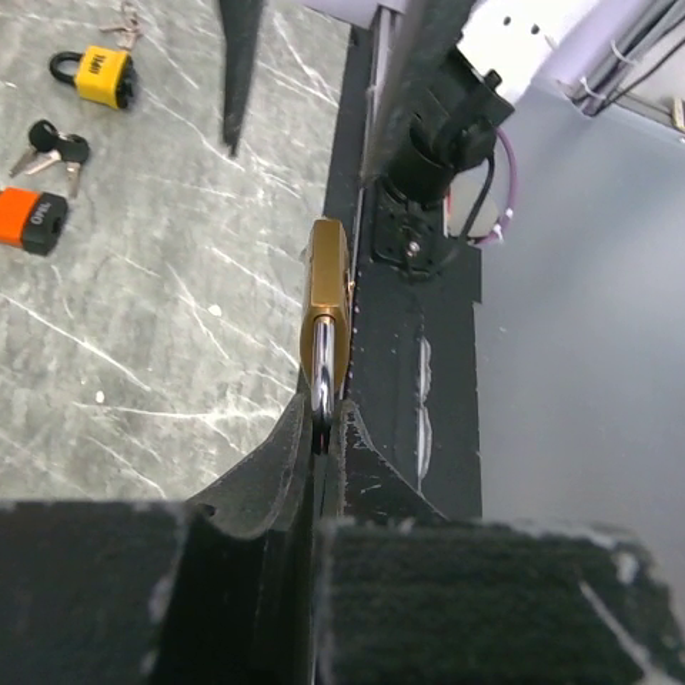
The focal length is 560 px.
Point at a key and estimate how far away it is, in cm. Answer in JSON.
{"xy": [44, 134], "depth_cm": 43.6}
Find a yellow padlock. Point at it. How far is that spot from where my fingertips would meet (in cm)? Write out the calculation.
Where the fingertips would meet: at (329, 412), depth ≈ 14.9 cm
Yellow padlock: at (104, 79), depth ≈ 46.6 cm
Ahead = object depth - fingertip depth = 46.6 - 14.9 = 31.7 cm
Right of the fingertips ≈ -20.2 cm
Down from the fingertips ≈ -24.2 cm
Distance = √(ahead² + right² + down²) = √(31.7² + (-20.2)² + (-24.2)²) = 44.7 cm
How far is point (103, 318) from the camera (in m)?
0.403
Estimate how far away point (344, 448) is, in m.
0.106
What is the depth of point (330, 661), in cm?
2.9
